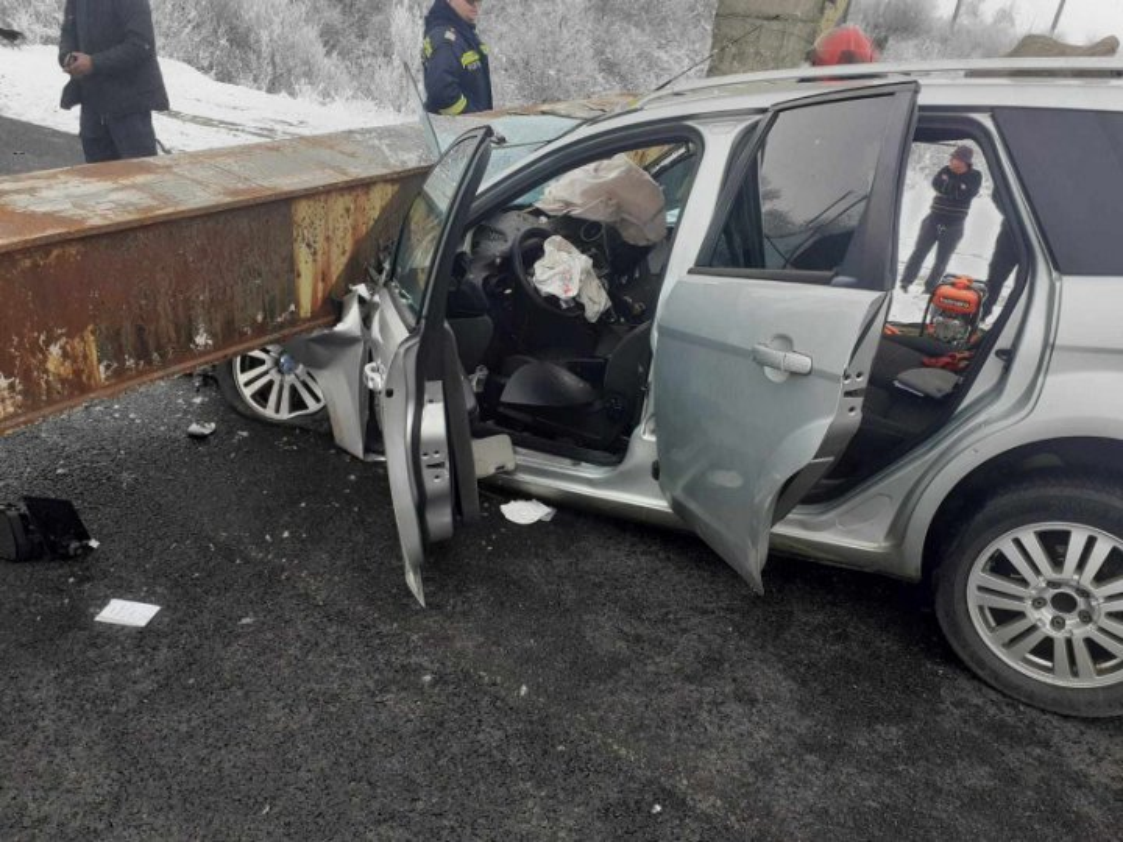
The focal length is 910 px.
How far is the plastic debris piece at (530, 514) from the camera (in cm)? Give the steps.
Edge pixels: (500, 511), (555, 511)
True size ≈ 20.4 cm
Size in the image = 555 - 500 = 55 px
Distance = focal length * true size / size in the image = 910 * 20.4 / 55 = 337.5 cm
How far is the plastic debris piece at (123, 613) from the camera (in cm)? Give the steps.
Edge pixels: (94, 620), (160, 606)
True size ≈ 20.1 cm
Size in the image = sqrt((160 - 94)^2 + (620 - 606)^2) = 67 px
Distance = focal length * true size / size in the image = 910 * 20.1 / 67 = 273.0 cm
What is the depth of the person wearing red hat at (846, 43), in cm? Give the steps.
Edge pixels: (809, 51), (874, 47)
True size ≈ 29.3 cm
Size in the image = sqrt((874 - 809)^2 + (51 - 47)^2) = 65 px
Distance = focal length * true size / size in the image = 910 * 29.3 / 65 = 410.2 cm
